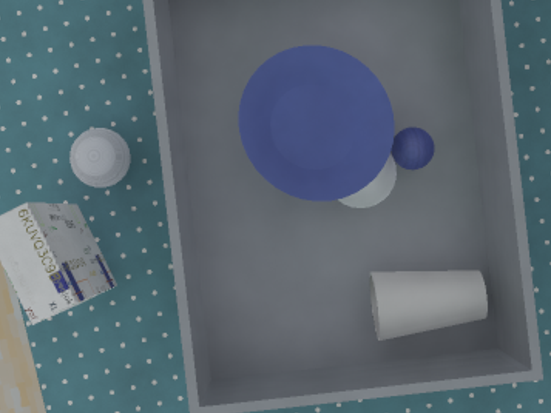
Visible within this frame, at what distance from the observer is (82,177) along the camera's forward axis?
807mm

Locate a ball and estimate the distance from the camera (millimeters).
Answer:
(99, 157), 795 millimeters

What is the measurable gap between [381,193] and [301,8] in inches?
8.01

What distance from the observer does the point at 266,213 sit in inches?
33.30

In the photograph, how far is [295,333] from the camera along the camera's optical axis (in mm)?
845

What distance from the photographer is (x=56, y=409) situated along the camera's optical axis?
0.850 meters

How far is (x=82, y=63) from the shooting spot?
85.2 centimetres

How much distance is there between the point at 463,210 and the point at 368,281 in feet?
0.382

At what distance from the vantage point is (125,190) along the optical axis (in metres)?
0.851

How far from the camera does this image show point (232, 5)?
2.780 ft

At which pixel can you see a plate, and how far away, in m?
(315,122), 0.779 m

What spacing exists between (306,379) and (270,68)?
0.286m

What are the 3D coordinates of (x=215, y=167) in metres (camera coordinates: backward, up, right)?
(-0.847, 0.039, -0.059)

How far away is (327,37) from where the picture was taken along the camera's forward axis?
2.776 feet

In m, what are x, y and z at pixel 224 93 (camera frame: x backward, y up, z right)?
(-0.847, 0.111, -0.050)

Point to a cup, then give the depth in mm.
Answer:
[425, 301], 783 mm

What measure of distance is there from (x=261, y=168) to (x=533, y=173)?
0.283 m
